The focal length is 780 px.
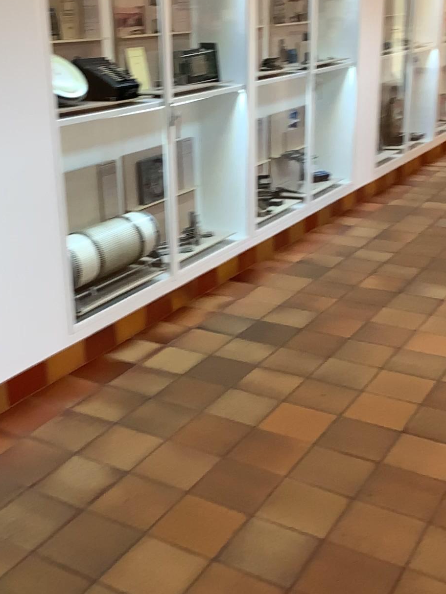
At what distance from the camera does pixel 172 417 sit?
3229 millimetres

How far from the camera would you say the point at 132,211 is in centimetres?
436

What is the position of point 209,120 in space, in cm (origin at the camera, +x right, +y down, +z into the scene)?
(-8, -111, 486)

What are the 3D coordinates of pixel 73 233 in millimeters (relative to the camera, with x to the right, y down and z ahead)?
(-734, -312, 3812)

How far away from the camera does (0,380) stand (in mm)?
3265

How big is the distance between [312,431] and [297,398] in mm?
277

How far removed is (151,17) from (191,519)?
2.86 meters

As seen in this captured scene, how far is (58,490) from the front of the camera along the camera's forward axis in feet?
9.00

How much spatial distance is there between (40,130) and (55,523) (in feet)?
5.26

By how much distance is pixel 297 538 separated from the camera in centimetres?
248

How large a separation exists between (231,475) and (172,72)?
252cm

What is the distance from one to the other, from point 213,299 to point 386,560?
2.26 m

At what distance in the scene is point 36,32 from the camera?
3.10 m

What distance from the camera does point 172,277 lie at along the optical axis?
14.4 feet

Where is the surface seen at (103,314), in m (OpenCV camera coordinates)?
(-0.59, 0.09, 3.85)

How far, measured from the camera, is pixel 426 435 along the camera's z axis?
9.94 ft

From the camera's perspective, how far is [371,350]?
3.76 meters
